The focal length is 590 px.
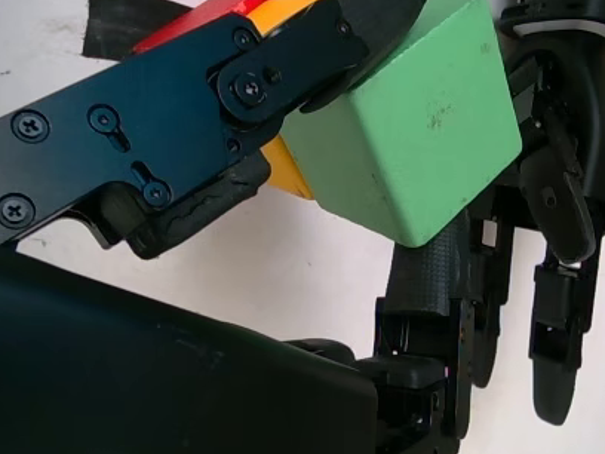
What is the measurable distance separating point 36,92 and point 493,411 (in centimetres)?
36.3

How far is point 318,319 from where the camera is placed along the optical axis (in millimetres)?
323

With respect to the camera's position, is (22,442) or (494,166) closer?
(22,442)

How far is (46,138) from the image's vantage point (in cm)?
7.3

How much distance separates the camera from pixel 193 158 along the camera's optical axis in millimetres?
85

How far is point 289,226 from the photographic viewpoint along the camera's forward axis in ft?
0.987

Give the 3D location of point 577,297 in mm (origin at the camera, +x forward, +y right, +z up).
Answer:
(254, 123, -31)

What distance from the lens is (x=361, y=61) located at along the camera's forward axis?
4.12 inches

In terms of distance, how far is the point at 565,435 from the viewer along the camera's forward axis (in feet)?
1.579

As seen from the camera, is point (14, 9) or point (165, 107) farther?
point (14, 9)

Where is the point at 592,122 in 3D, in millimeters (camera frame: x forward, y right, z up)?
(252, 128, 46)

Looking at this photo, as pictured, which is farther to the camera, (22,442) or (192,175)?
(192,175)

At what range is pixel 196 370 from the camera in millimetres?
66

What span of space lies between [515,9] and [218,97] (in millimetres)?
238

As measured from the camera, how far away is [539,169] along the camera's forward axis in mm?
239

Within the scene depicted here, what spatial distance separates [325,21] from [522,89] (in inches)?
7.31

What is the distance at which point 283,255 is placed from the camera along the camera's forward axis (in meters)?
0.303

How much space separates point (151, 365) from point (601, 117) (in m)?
0.247

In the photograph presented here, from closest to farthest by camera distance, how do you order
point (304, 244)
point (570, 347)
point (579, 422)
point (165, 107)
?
point (165, 107) < point (570, 347) < point (304, 244) < point (579, 422)

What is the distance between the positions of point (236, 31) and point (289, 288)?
22.7cm

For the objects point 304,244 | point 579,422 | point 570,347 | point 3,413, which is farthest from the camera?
point 579,422

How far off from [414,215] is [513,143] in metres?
0.032

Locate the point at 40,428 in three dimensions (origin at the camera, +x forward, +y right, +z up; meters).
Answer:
(0.055, -0.024, -0.019)
